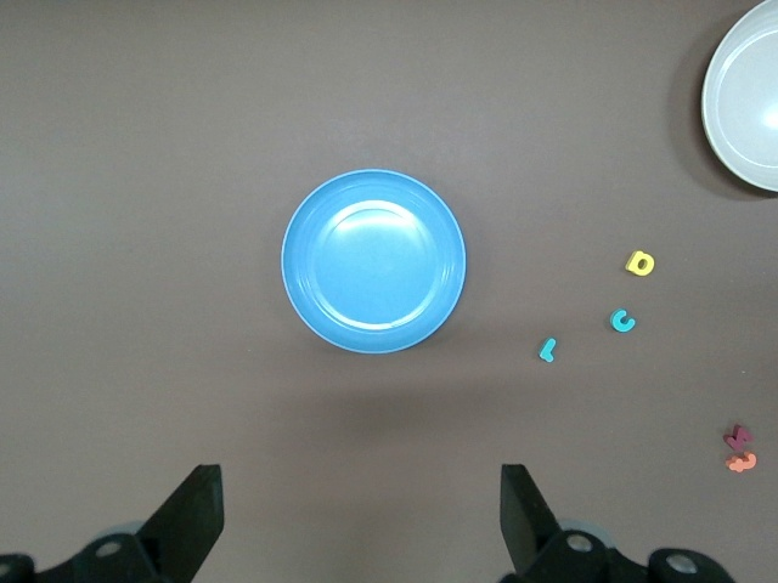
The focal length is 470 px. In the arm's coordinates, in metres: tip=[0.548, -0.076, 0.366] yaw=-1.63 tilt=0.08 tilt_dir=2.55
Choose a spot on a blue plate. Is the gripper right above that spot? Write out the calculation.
Blue plate: at (373, 243)
Where the gripper would land: (396, 301)
Offset right in the image ≈ -0.025 m
Offset up in the image ≈ 0.065 m
Image right, in the arm's axes = (cos(yaw), sin(yaw)) = (cos(-1.63), sin(-1.63)) = (-0.059, -0.998)
Image up, in the arm's axes = (-sin(yaw), cos(yaw)) = (0.998, -0.059)
Move = offset right × image right + offset up × image up = -0.025 × (-0.059, -0.998) + 0.065 × (0.998, -0.059) = (0.066, 0.021) m
Goal = tip + move = (0.548, -0.076) + (0.066, 0.021) = (0.614, -0.055) m
Length of the move = √(0.066² + 0.021²) = 0.069 m
Lined up (within 0.02 m)? 0.069 ≥ 0.02, so no
